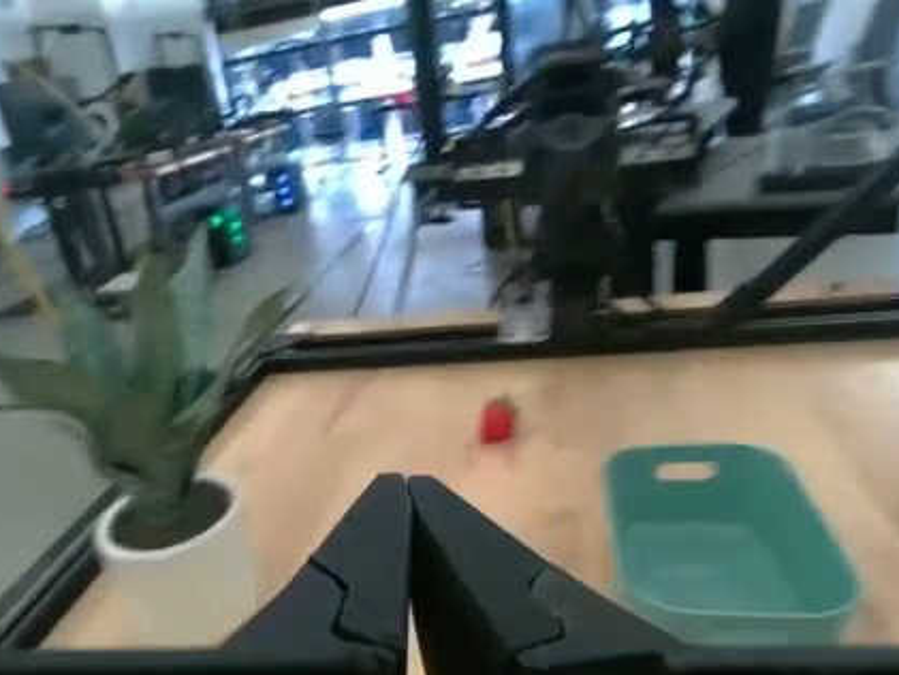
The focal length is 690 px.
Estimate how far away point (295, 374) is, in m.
0.819
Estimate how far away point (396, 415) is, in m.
0.683
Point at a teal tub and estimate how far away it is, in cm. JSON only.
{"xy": [731, 562], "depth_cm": 41.4}
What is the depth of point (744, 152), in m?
1.243
